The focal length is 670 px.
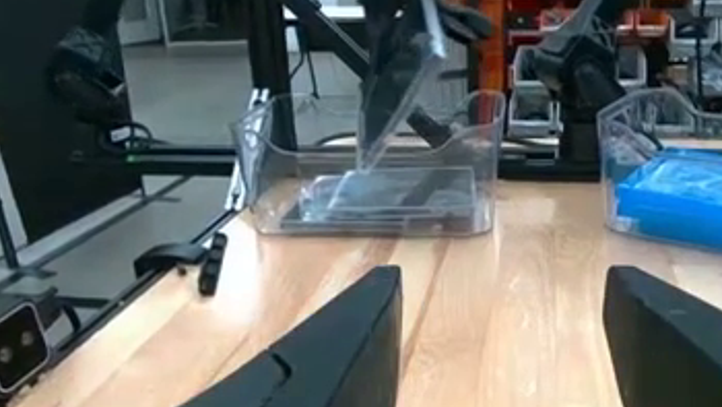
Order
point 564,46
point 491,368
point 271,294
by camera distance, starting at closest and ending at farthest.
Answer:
point 491,368 → point 271,294 → point 564,46

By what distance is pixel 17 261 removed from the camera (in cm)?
277.6

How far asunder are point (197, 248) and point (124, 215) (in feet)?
9.00

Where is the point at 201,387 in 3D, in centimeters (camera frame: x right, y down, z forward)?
(-9.6, 11.2, 43.0)

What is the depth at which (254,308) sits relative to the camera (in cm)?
52.0

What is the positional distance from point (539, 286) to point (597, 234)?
120 millimetres

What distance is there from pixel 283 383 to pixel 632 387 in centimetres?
5.3

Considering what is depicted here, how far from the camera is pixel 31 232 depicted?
9.437 feet

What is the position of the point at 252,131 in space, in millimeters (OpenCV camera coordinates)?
(-110, -76, 717)

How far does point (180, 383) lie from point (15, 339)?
100 millimetres

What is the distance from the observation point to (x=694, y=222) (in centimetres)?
53.7

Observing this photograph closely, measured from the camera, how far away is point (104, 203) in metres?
3.32

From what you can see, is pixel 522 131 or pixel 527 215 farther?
pixel 522 131

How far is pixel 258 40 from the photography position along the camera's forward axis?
77.1cm

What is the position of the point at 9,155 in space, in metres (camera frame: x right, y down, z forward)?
(-1.337, -0.187, 2.755)

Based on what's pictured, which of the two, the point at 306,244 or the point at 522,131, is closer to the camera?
the point at 306,244

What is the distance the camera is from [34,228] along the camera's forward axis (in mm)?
2889

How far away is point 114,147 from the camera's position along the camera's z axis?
2.908 ft

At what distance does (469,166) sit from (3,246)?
255.0 cm

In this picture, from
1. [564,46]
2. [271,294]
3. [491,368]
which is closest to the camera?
[491,368]

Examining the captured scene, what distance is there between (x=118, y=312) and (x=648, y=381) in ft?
1.63

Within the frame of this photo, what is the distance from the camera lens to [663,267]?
52.2cm

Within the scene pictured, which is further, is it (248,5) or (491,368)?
(248,5)
